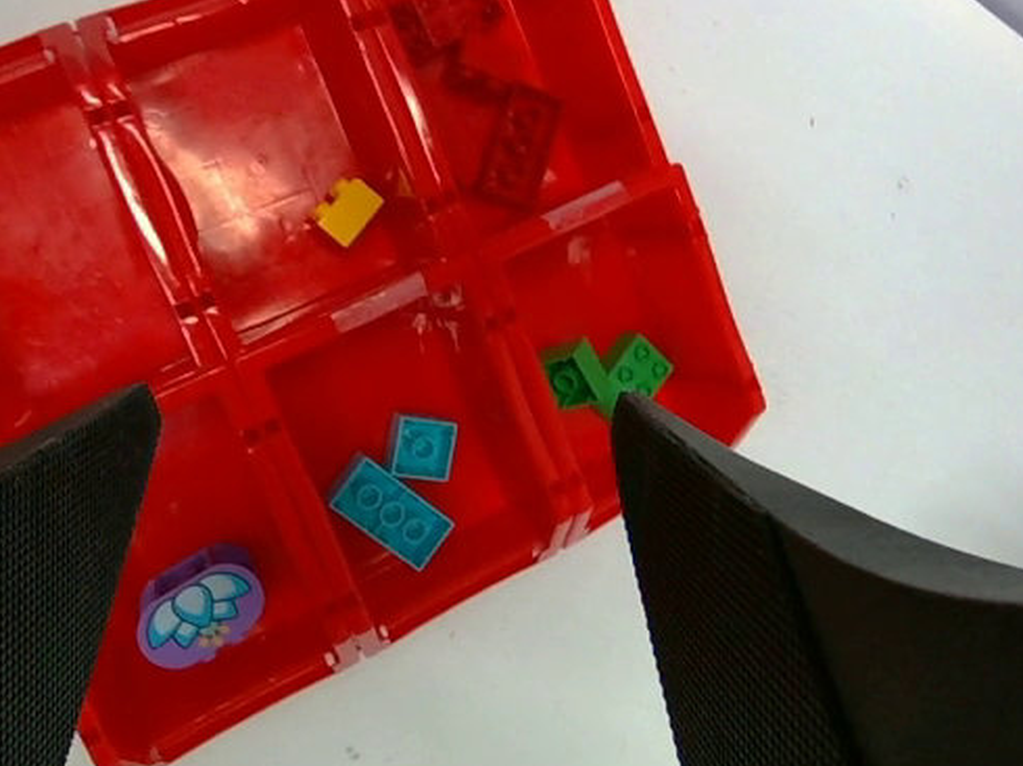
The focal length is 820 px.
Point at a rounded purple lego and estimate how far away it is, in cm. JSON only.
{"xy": [199, 608], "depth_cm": 39.4}
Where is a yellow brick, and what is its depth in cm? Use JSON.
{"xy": [353, 203], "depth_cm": 41.4}
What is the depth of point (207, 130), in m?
0.427
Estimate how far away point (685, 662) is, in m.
0.108
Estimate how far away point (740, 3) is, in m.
0.512
